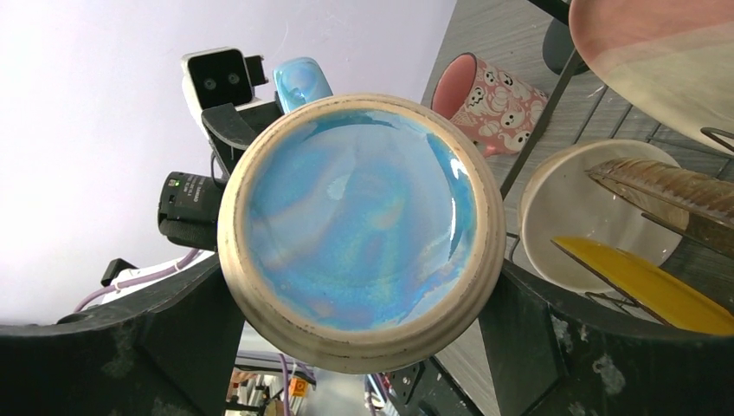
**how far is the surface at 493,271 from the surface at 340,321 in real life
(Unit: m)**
Approx. 0.043 m.

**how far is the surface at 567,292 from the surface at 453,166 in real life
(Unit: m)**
Approx. 0.044 m.

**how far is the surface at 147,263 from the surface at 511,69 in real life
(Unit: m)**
Approx. 0.763 m.

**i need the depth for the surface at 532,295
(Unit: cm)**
Approx. 9.2 cm.

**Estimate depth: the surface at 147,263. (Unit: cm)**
Approx. 76.0 cm.

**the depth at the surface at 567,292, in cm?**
Approx. 9.5 cm.

